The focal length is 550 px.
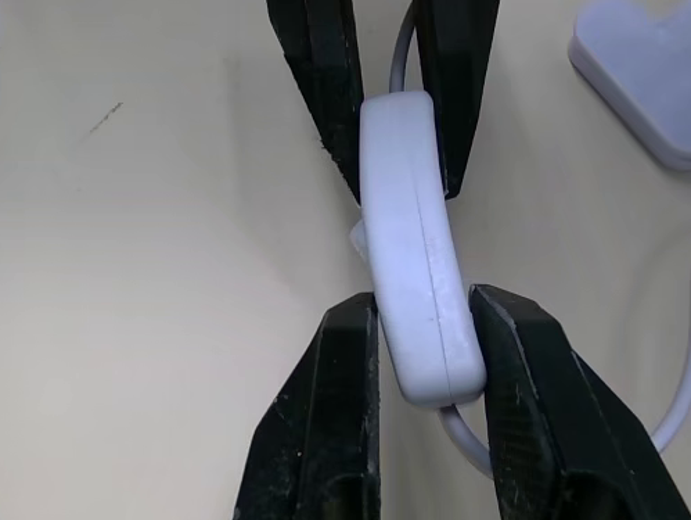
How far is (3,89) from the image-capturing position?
192 millimetres

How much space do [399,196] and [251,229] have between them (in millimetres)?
91

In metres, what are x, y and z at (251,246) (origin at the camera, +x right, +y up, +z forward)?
(-0.029, 0.004, 0.173)

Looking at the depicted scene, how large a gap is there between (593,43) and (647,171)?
0.05 meters

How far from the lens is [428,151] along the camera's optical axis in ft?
0.31

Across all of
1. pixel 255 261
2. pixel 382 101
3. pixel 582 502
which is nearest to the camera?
pixel 582 502

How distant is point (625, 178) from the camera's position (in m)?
0.19

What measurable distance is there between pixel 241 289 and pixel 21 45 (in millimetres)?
125

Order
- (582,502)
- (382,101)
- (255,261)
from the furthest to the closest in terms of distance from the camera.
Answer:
(255,261) → (382,101) → (582,502)

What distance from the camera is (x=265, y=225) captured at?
0.18 meters

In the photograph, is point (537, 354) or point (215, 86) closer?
point (537, 354)

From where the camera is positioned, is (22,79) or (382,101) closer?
(382,101)

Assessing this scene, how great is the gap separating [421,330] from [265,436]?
31 millimetres

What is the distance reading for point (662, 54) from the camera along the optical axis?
190 mm

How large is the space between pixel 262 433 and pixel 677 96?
0.19m

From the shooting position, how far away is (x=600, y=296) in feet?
0.56

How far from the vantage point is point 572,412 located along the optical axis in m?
0.06

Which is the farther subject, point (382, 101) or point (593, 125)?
point (593, 125)

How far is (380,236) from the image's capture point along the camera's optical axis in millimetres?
91

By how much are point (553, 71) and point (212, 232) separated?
14.2cm

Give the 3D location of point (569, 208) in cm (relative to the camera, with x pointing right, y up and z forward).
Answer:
(7.7, 1.8, 18.3)

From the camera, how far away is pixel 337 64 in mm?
101

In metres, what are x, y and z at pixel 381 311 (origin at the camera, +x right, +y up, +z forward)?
(0.006, -0.008, 0.089)
